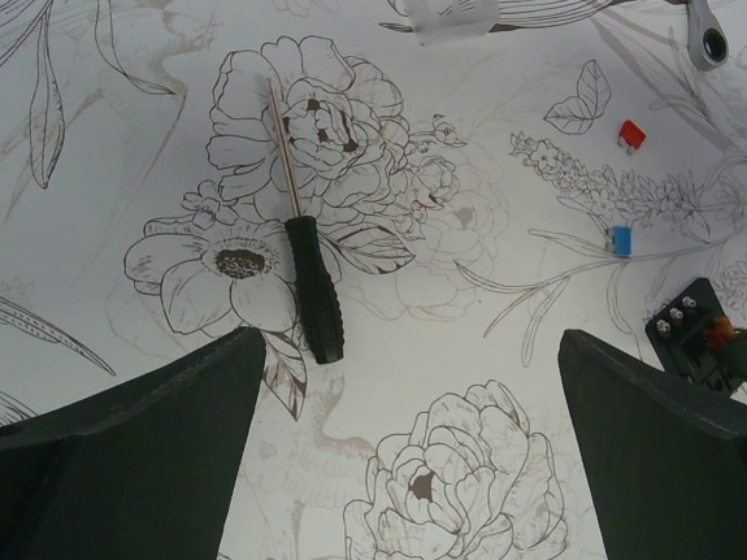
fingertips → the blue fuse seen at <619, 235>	24 centimeters.
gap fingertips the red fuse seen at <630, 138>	28 centimeters.
